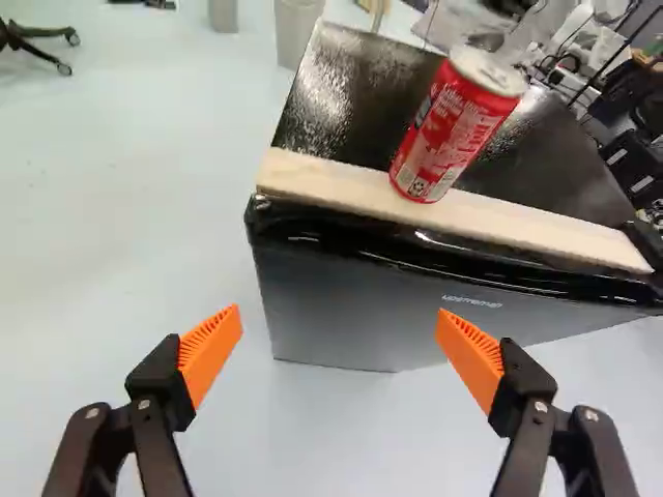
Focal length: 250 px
(1) What distance is the wooden strip from the camera at?
Solution: 23.2 cm
(2) From where this photo was taken, how far away is the red can?
Solution: 16.7 cm
(3) need width of the red can
Solution: 5.4 cm
